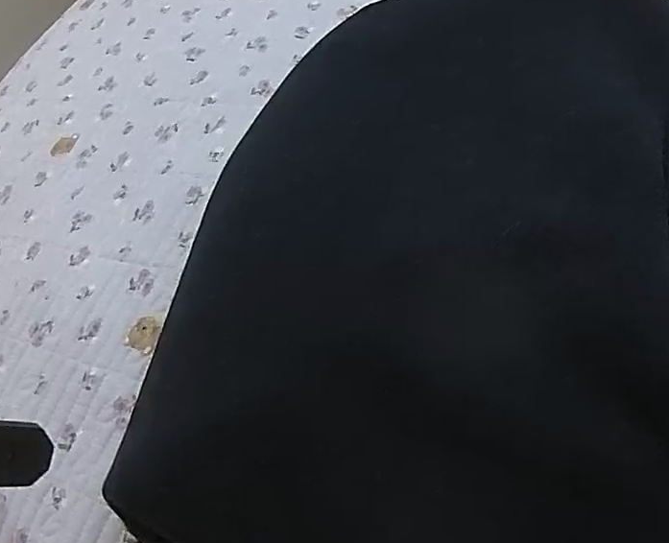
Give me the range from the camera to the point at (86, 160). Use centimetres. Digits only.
43.5
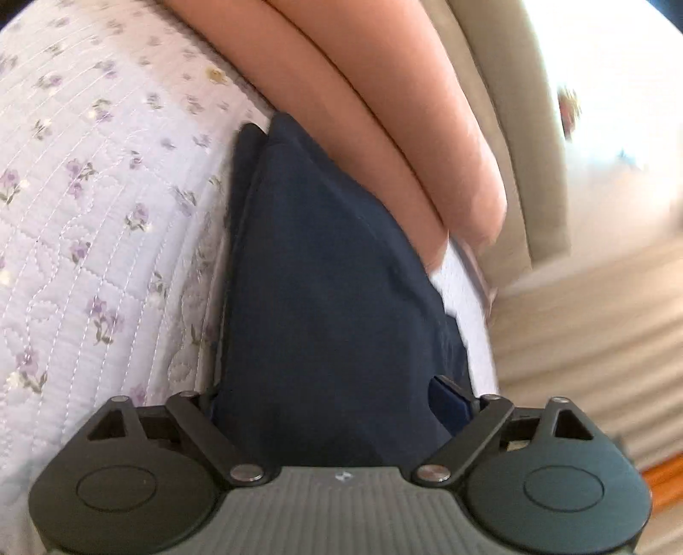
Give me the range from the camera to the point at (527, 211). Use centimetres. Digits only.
117.6
